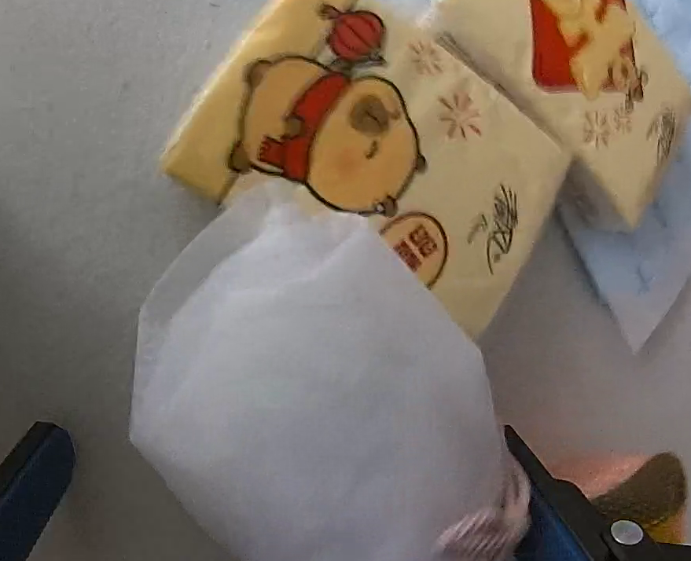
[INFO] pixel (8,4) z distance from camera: 8.4 cm
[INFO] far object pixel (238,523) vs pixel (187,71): pixel (187,71)
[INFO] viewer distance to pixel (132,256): 9.9 cm
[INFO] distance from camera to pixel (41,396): 9.6 cm
